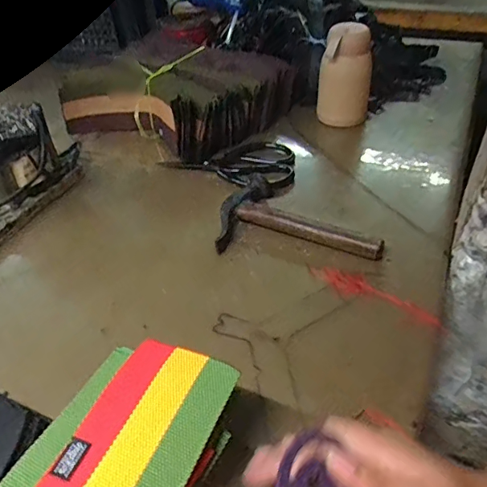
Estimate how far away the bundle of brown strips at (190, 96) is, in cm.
74.4
